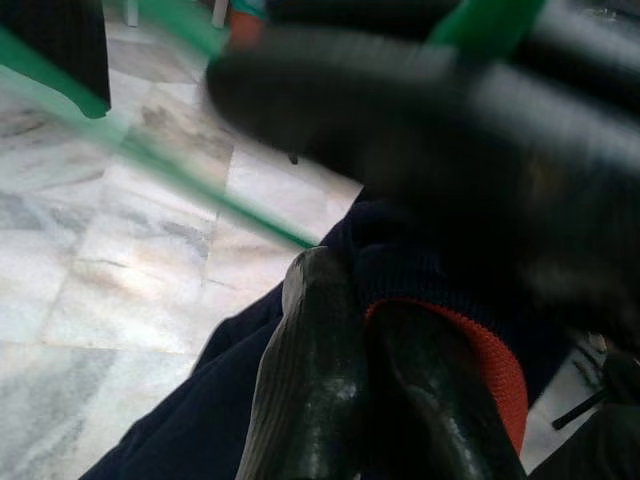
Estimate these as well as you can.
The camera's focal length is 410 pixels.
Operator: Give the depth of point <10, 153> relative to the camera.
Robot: 1.008 m.
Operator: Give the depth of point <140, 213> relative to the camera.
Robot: 1.035 m.
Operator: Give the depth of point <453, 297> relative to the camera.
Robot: 0.063 m.
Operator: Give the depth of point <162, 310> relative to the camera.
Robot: 0.898 m.
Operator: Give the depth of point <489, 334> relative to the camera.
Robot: 0.063 m.
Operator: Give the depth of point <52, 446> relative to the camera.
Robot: 0.688 m.
